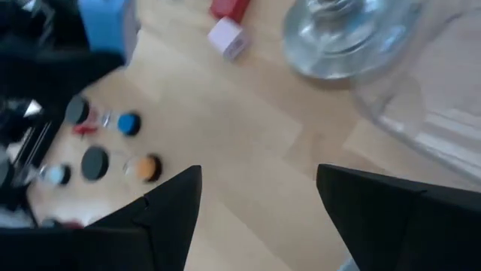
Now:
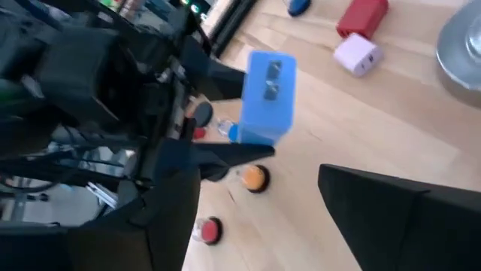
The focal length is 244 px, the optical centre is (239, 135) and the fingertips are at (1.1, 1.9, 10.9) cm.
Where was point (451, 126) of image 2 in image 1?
[299, 106]
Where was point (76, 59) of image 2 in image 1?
out of view
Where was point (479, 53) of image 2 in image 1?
[309, 40]
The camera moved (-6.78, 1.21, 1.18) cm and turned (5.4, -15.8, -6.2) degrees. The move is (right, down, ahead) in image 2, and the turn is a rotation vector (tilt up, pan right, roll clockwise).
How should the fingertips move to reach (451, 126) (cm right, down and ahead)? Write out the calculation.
In image 1: (299, 106)
Lens distortion: small
Corrected for the turn = (299, 106) rotated by (-5.4, 15.8, 6.2) degrees = (379, 139)
Parallax in x = 379 − 451 = -72 px
Pixels from centre = 379 − 239 = 140 px
Depth = (focal length × move right − pixels from centre × move ahead) / parallax = (244 × (-6.78) − 140 × 1.18) / (-72) = (-1654.32 − 165.2) / (-72) = -1819.52 / (-72) = 25.3 cm
Right of the camera ≈ 22.2 cm
Down from the camera ≈ -0.9 cm
From the fingertips = (right, down, depth) − fingertips = (22.2, -0.9, 25.3) − (1.1, 1.9, 10.9) = (21.1, -2.8, 14.4) cm
Is that point where the fingertips would close? no
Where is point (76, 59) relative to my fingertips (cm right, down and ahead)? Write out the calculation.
In image 1: out of view, so can't triangulate
Depth by eye ≈ 13.6 cm
Right of the camera = (x − centre x) × depth / focal length = (76 − 239) × 13.6 / 244 = -9.1 cm
Down from the camera = (y − centre y) × depth / focal length = (59 − 135) × 13.6 / 244 = -4.2 cm
From the fingertips = (right, down, depth) − fingertips = (-9.1, -4.2, 13.6) − (1.1, 1.9, 10.9) = (-10.2, -6.1, 2.7) cm
Is that point where the fingertips would close? no
